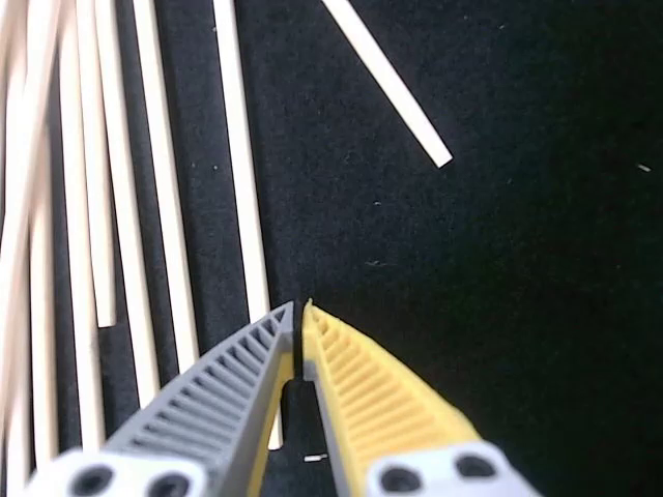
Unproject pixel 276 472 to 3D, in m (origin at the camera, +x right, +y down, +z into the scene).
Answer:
(-0.013, 0.069, 0.142)

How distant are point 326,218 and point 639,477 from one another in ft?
0.38

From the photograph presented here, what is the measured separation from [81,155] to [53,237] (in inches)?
1.09

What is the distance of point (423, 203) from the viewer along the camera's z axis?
14.0cm

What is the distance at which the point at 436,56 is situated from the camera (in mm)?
141

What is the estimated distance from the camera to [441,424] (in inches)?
3.27

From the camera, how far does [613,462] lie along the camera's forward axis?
13.2 cm

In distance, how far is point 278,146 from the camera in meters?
0.14

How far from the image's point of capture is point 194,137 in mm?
147

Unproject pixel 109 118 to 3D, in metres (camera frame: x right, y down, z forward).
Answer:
(-0.066, -0.039, 0.148)

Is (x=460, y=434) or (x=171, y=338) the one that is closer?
(x=460, y=434)

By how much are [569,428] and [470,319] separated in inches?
1.59

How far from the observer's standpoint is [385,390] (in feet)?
0.31

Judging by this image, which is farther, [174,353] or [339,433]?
[174,353]

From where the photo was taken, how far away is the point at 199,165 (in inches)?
5.75

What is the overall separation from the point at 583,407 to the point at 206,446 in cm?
10.9

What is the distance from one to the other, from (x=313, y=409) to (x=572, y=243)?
9.0 cm

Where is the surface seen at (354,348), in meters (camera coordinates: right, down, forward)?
(0.008, 0.024, 0.108)

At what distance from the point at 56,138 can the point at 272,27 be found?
77 millimetres

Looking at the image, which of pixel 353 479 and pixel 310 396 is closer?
pixel 353 479

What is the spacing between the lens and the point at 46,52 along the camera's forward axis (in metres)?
0.15
